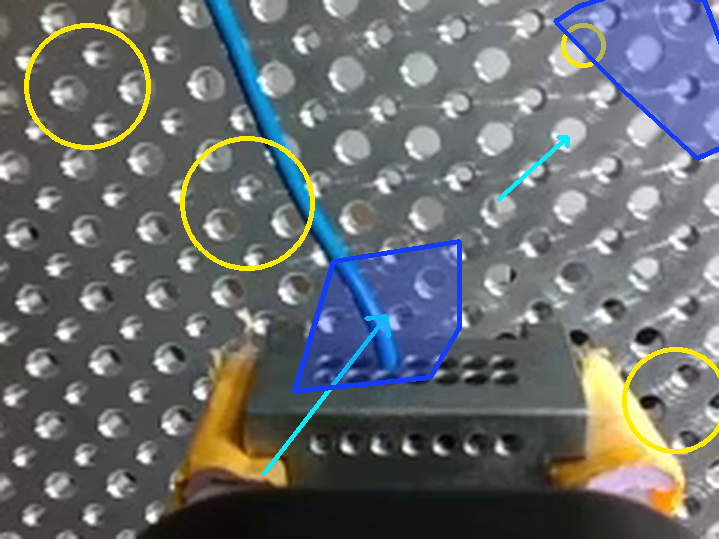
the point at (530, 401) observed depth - 12.3 cm
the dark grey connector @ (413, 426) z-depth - 12.2 cm
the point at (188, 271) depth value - 28.3 cm
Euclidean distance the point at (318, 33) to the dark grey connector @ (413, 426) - 16.5 cm
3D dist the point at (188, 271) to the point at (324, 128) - 5.9 cm
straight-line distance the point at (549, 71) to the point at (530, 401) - 15.2 cm
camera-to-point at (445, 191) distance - 26.6 cm
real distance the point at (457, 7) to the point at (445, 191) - 5.0 cm
